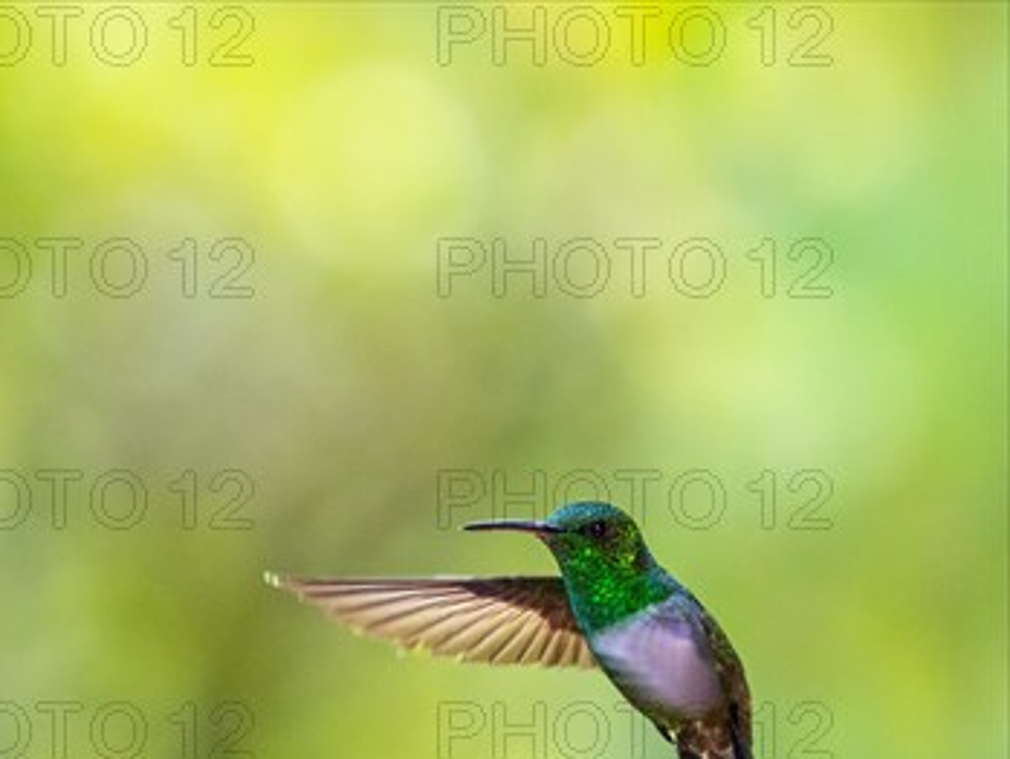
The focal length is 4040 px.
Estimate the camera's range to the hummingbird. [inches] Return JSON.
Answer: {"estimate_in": 27.6}
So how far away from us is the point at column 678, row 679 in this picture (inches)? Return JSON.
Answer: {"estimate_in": 27.1}
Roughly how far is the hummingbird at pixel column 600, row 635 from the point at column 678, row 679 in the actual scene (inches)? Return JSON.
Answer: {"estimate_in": 0.7}
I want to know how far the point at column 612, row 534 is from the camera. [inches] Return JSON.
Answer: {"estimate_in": 27.8}
